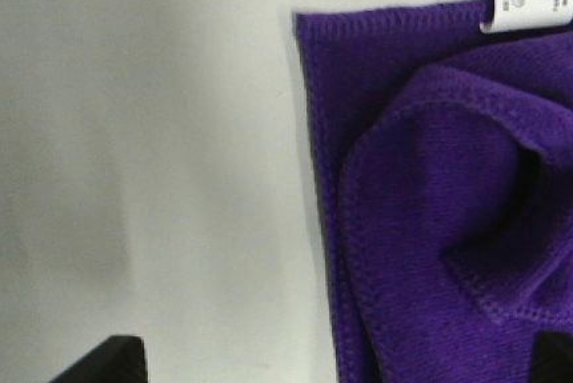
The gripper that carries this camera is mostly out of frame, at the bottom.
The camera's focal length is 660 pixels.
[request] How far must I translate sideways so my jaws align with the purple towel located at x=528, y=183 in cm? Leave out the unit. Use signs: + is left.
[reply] -5.5
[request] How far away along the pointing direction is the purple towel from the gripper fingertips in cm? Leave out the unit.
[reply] 7.4
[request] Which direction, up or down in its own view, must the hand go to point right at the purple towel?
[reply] up
